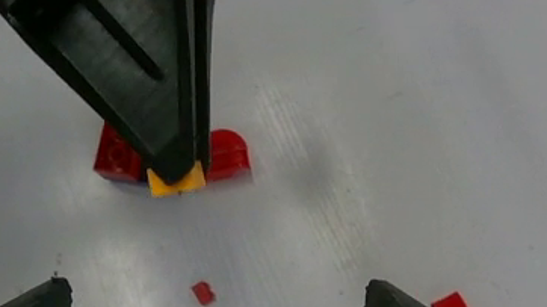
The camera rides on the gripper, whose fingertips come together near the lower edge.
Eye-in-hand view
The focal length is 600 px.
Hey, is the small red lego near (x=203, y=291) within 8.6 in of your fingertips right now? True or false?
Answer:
False.
